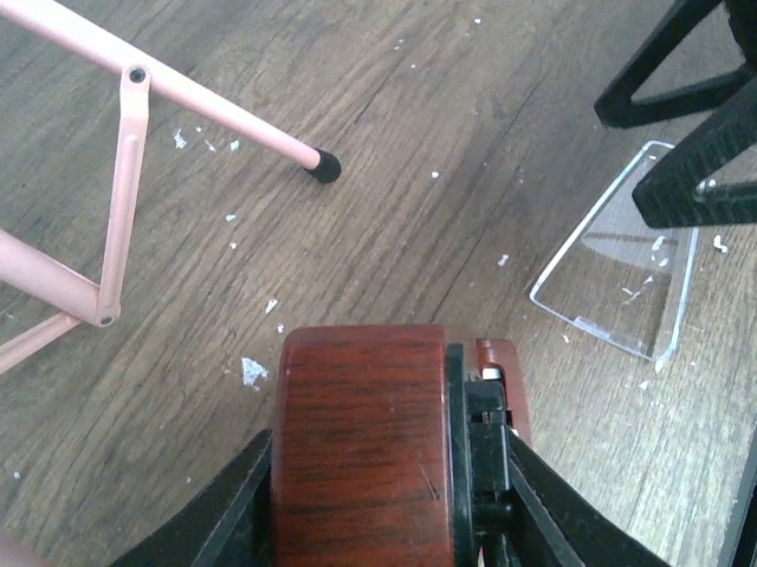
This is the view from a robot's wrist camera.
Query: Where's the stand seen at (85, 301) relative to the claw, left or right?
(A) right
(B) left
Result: B
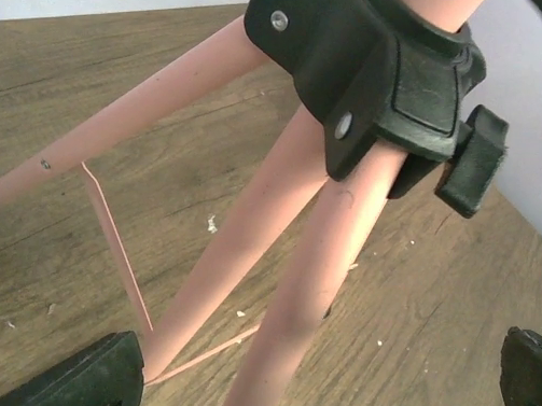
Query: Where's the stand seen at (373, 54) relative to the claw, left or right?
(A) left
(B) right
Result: B
